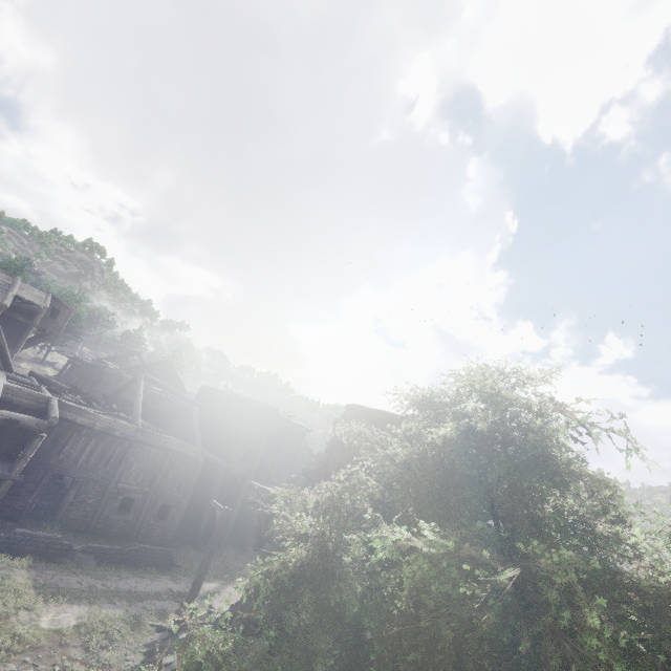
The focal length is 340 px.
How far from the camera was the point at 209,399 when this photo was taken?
31203mm

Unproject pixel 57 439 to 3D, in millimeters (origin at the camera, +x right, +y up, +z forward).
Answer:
(-14558, -5456, 17547)

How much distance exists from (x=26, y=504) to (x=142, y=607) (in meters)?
8.39

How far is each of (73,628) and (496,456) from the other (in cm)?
1492

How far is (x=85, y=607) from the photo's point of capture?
12.2 m

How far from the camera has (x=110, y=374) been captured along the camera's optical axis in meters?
36.2

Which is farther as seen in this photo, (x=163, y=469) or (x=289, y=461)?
(x=289, y=461)

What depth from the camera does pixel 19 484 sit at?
54.0ft

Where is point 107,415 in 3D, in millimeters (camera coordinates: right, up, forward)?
(-14178, -4987, 20859)

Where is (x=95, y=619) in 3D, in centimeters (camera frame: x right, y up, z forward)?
(-857, -1014, 1200)

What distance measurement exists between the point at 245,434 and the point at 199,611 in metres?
23.1

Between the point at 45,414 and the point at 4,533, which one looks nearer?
the point at 4,533

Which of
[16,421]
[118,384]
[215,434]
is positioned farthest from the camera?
[118,384]

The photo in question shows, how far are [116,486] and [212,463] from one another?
6761 mm

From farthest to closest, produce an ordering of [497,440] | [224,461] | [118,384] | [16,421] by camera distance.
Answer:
[118,384]
[224,461]
[16,421]
[497,440]

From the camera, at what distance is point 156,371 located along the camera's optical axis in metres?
38.7

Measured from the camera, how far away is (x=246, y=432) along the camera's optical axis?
26594mm

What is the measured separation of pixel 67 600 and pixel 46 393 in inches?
435

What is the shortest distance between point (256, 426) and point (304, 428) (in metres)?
4.44

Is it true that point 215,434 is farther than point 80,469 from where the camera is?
Yes

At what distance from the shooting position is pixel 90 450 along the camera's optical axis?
1862 centimetres

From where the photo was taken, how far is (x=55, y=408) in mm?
16422

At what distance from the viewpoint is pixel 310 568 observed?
497cm
